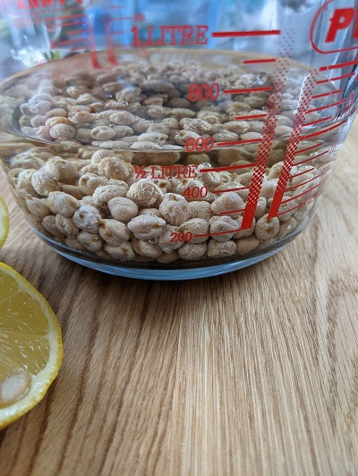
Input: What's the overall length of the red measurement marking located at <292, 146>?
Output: around 4.5 cm
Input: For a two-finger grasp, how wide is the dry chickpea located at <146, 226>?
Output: I'd say 0.7 cm.
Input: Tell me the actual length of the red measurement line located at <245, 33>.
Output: I'd put the red measurement line located at <245, 33> at 2.1 cm.
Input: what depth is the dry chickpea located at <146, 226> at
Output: Around 21.9 cm.
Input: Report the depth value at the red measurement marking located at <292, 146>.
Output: About 22.1 cm.
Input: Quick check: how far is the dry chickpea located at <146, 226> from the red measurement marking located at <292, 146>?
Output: Around 5.2 cm, point to point.
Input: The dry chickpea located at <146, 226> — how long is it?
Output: Probably 1.1 cm.
